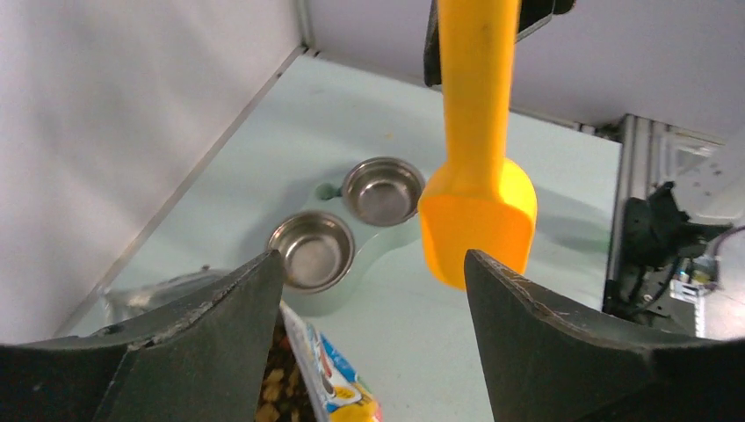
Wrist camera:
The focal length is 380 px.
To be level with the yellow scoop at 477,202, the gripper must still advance 3.2 cm.
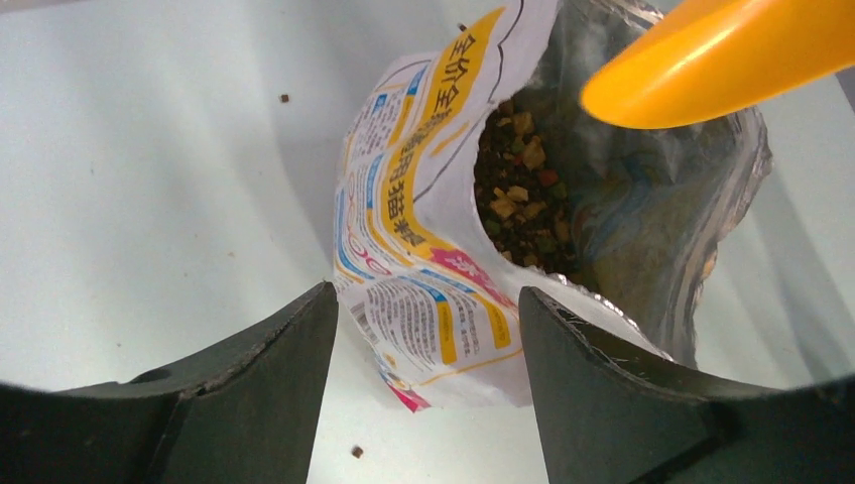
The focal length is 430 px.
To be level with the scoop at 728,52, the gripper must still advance 5.0 cm.
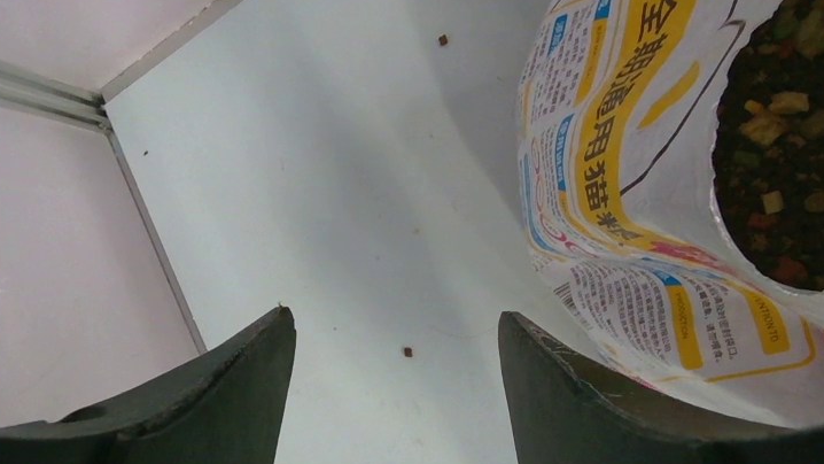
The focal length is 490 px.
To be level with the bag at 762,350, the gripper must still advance 1.3 cm.
